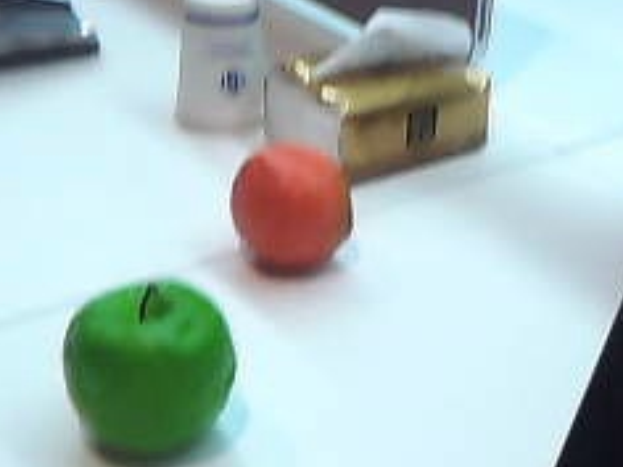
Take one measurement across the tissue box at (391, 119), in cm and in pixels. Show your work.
True size: about 16.2 cm
Edge pixels: (265, 117), (486, 121)
Size in pixels = sqrt((486 - 265)^2 + (121 - 117)^2) = 221 px
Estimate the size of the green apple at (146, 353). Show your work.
True size: about 8.1 cm
Edge pixels: (124, 287), (178, 450)
Size in pixels = sqrt((178 - 124)^2 + (450 - 287)^2) = 172 px
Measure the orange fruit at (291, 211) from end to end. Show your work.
True size: about 7.5 cm
Edge pixels: (291, 143), (291, 270)
Size in pixels = 270 - 143 = 127 px
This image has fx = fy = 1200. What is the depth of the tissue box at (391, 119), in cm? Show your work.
Depth = focal length * true size / size in pixels = 1200 * 16.2 / 221 = 88.0 cm
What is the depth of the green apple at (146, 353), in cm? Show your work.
Depth = focal length * true size / size in pixels = 1200 * 8.1 / 172 = 56.5 cm
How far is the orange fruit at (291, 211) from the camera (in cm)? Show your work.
Depth = focal length * true size / size in pixels = 1200 * 7.5 / 127 = 70.9 cm
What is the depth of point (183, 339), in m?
0.546
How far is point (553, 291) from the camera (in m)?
0.732
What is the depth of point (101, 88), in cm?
96.1
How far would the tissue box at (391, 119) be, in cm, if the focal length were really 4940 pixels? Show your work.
Depth = focal length * true size / size in pixels = 4940 * 16.2 / 221 = 362.1 cm
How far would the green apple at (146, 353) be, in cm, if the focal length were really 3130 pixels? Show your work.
Depth = focal length * true size / size in pixels = 3130 * 8.1 / 172 = 147.4 cm
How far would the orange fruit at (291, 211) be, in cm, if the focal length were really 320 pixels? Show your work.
Depth = focal length * true size / size in pixels = 320 * 7.5 / 127 = 18.9 cm
